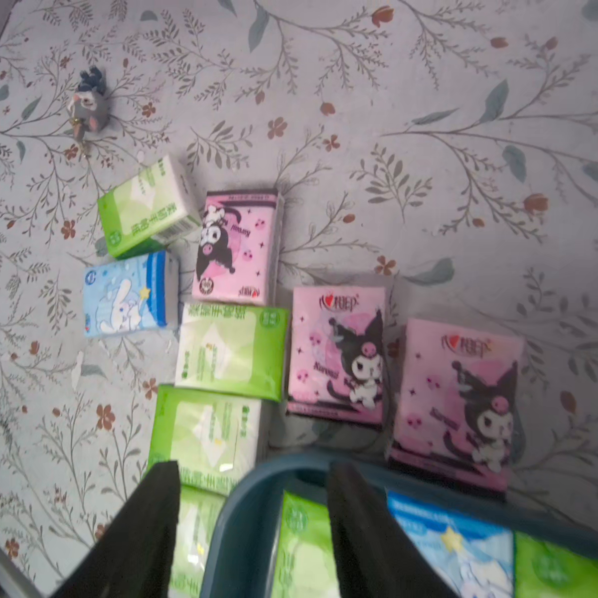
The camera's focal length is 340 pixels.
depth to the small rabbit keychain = 29.6 centimetres
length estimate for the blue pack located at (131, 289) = 7.5 centimetres
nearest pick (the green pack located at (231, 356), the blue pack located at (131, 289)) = The green pack
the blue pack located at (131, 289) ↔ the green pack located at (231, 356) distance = 9.2 centimetres
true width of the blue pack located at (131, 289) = 5.1 centimetres
